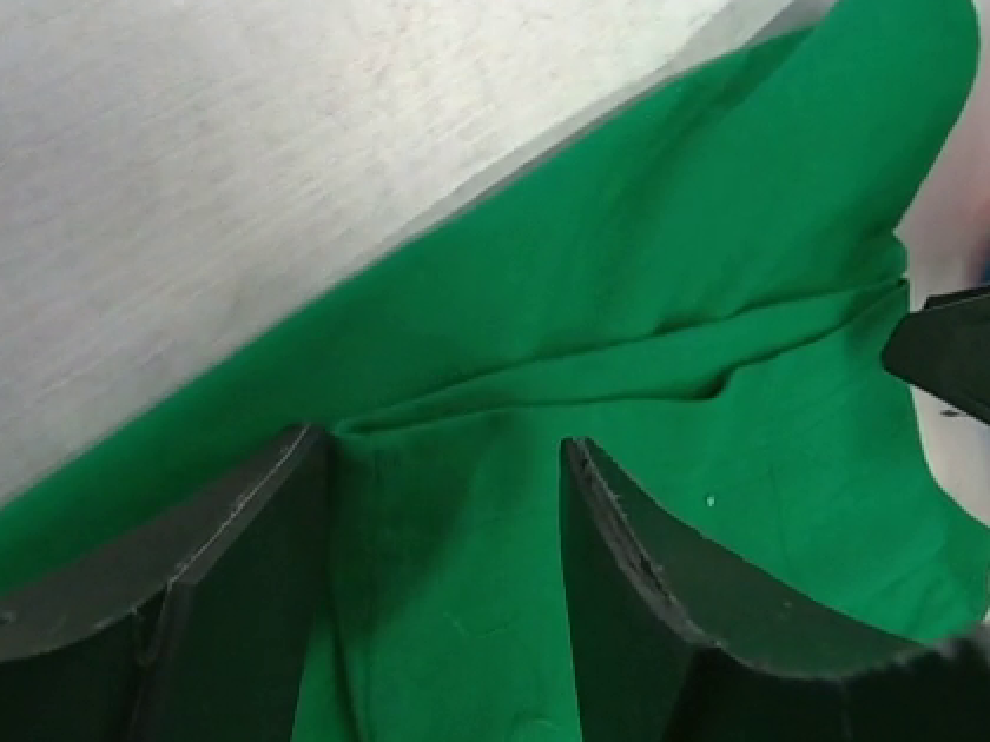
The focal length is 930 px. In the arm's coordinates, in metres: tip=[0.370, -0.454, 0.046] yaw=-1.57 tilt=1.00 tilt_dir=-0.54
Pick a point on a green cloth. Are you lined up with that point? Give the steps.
Green cloth: at (677, 295)
Where the gripper would land, going straight down: (404, 444)
Error right in the picture ~ 0.064 m
Error up in the picture ~ 0.025 m
Picture right, in the arm's axes = (cos(yaw), sin(yaw)) = (cos(-1.57), sin(-1.57)) = (0.001, -1.000)
Picture up, in the arm's axes = (-sin(yaw), cos(yaw)) = (1.000, 0.001)
Move = error right * picture right + error up * picture up = 0.064 * (0.001, -1.000) + 0.025 * (1.000, 0.001) = (0.025, -0.064) m
Target = tip + move = (0.370, -0.454) + (0.025, -0.064) = (0.395, -0.518) m
Length of the move = sqrt(0.025**2 + (-0.064)**2) = 0.069 m
Lined up (within 0.02 m)? 0.069 >= 0.02, so no
